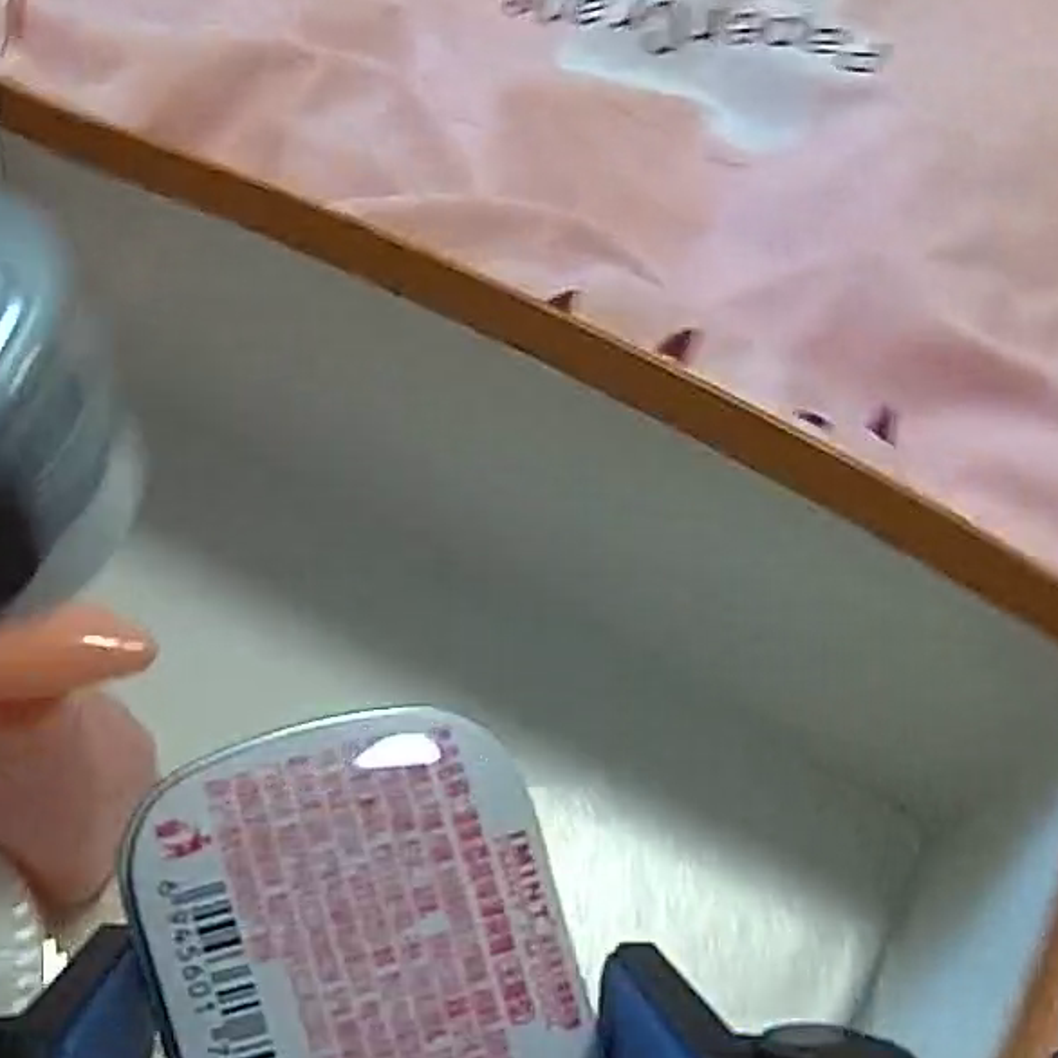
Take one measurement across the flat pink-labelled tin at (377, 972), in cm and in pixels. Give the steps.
True size ≈ 4.1 cm
Opposite edges: (162, 1037), (561, 917)
Apparent size = √((561 - 162)² + (1037 - 917)²) = 417 px
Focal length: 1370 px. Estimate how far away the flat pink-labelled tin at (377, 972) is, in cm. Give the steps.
Depth = focal length × true size / apparent size = 1370 × 4.1 / 417 = 13.5 cm
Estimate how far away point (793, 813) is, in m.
0.347
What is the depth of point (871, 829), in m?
0.345
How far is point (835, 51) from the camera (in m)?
0.487
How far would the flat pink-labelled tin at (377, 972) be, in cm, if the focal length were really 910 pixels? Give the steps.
Depth = focal length × true size / apparent size = 910 × 4.1 / 417 = 8.9 cm
